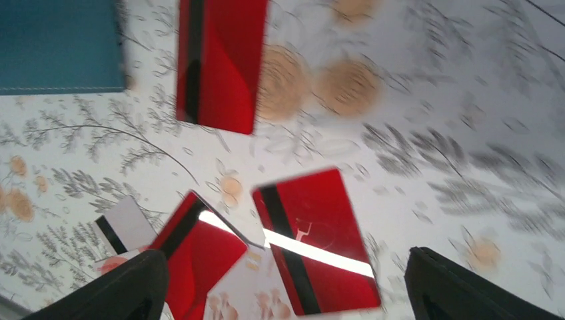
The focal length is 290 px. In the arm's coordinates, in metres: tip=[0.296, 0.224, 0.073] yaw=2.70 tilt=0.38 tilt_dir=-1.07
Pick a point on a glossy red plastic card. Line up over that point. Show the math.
Glossy red plastic card: pixel (302, 205)
Spot straight below the gripper: (328, 199)
Error right in the image ≈ -0.014 m
Error up in the image ≈ -0.005 m
Image right, in the arm's axes = (cos(yaw), sin(yaw)) = (cos(2.70), sin(2.70)) = (-0.904, 0.427)
Image up, in the arm's axes = (-sin(yaw), cos(yaw)) = (-0.427, -0.904)
Move = error right × image right + error up × image up = -0.014 × (-0.904, 0.427) + (-0.005) × (-0.427, -0.904) = (0.015, -0.001) m
Target = tip + move = (0.296, 0.224) + (0.015, -0.001) = (0.311, 0.223) m
Distance to move = √(0.015² + (-0.001)²) = 0.015 m
Lined up before the move (within 0.02 m)? 0.015 < 0.02, so yes
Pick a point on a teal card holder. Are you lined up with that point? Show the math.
Teal card holder: pixel (59, 37)
Spot straight below the gripper: (328, 199)
Error right in the image ≈ -0.141 m
Error up in the image ≈ 0.088 m
Image right, in the arm's axes = (cos(yaw), sin(yaw)) = (cos(2.70), sin(2.70)) = (-0.904, 0.427)
Image up, in the arm's axes = (-sin(yaw), cos(yaw)) = (-0.427, -0.904)
Move = error right × image right + error up × image up = -0.141 × (-0.904, 0.427) + 0.088 × (-0.427, -0.904) = (0.090, -0.140) m
Target = tip + move = (0.296, 0.224) + (0.090, -0.140) = (0.386, 0.084) m
Distance to move = √(0.090² + (-0.140)²) = 0.166 m
Lined up (within 0.02 m)? 0.166 ≥ 0.02, so no
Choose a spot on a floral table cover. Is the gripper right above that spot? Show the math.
Floral table cover: pixel (412, 88)
Spot straight below the gripper: (328, 199)
Error right in the image ≈ 0.038 m
Error up in the image ≈ 0.058 m
Image right, in the arm's axes = (cos(yaw), sin(yaw)) = (cos(2.70), sin(2.70)) = (-0.904, 0.427)
Image up, in the arm's axes = (-sin(yaw), cos(yaw)) = (-0.427, -0.904)
Move = error right × image right + error up × image up = 0.038 × (-0.904, 0.427) + 0.058 × (-0.427, -0.904) = (-0.059, -0.036) m
Target = tip + move = (0.296, 0.224) + (-0.059, -0.036) = (0.237, 0.188) m
Distance to move = √((-0.059)² + (-0.036)²) = 0.069 m
Lined up (within 0.02 m)? 0.069 ≥ 0.02, so no
